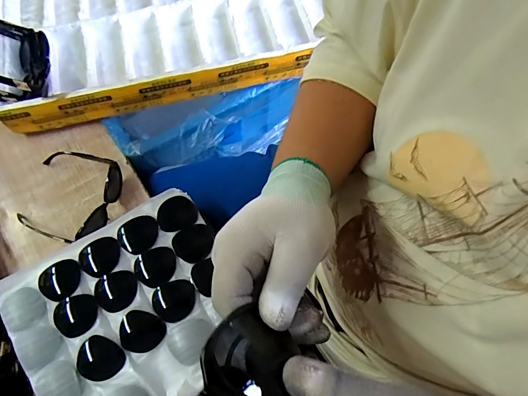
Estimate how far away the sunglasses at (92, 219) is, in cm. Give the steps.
Opposite edges: (94, 154), (52, 239)
Real span ≈ 15.0 cm
Apparent span = sqrt((94 - 52)^2 + (239 - 154)^2) = 95 px
Focal length ≈ 340 px
Depth = focal length * real span / apparent span = 340 * 15.0 / 95 = 53.7 cm
